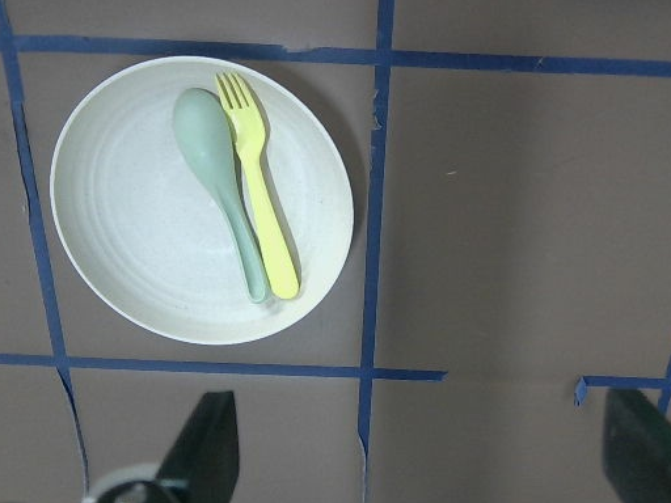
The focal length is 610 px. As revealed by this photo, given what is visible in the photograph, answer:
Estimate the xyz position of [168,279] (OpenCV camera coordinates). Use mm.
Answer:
(-121, 20, 453)

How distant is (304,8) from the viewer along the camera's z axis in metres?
0.384

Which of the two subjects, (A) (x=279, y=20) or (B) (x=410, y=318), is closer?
(A) (x=279, y=20)

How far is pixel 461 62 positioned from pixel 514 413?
10.97 inches

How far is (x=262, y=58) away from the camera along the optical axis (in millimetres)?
399

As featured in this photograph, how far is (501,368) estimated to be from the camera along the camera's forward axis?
47.3 centimetres

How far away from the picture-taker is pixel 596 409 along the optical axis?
0.481 meters

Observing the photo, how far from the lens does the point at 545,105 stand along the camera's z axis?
0.395 metres

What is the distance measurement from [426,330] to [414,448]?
0.112 m

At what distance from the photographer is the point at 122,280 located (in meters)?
0.443

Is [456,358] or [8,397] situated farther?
[8,397]

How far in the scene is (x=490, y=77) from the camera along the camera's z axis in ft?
1.283

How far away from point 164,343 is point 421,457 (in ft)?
0.753

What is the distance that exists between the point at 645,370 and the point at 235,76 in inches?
14.72

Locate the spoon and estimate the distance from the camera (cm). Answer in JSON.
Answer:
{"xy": [222, 172], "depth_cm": 40.7}

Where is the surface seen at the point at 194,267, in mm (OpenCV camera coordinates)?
(-102, 12, 451)

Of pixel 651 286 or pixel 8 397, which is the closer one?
pixel 651 286

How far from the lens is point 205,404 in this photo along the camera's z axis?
13.7 cm

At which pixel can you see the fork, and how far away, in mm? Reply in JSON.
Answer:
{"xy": [261, 198], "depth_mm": 418}

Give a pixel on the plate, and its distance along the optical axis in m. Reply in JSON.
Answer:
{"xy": [130, 218], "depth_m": 0.439}
